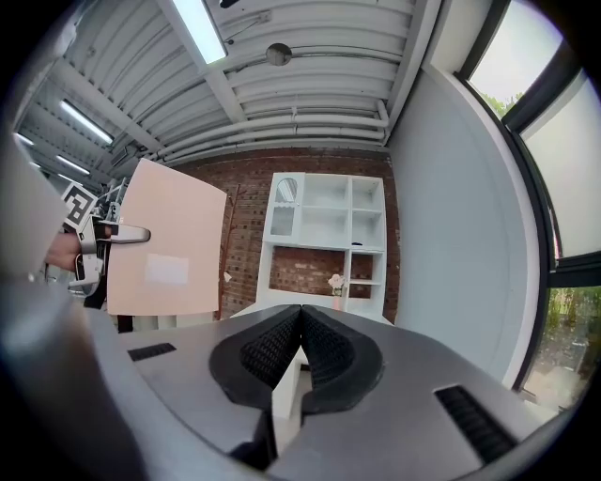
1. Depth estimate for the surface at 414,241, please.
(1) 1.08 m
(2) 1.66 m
1
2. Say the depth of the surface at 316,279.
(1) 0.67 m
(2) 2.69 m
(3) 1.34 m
3
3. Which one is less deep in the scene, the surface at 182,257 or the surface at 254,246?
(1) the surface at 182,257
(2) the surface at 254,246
1
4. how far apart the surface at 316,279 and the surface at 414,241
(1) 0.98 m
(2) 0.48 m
1
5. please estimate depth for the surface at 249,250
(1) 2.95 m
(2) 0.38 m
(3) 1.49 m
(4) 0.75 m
3
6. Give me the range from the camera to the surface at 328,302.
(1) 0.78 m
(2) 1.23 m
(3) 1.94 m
2
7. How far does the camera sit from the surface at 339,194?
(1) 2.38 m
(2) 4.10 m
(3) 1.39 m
3
